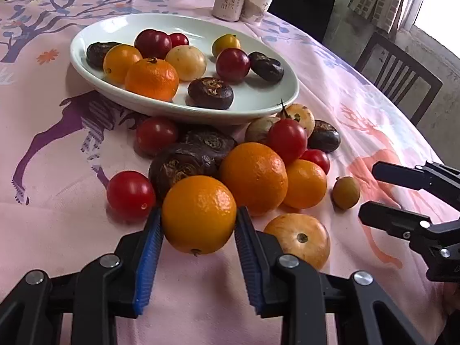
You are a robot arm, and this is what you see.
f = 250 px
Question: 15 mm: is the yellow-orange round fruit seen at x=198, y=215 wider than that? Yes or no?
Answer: Yes

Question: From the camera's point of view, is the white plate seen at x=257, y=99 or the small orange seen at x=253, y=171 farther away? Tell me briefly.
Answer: The farther one is the white plate.

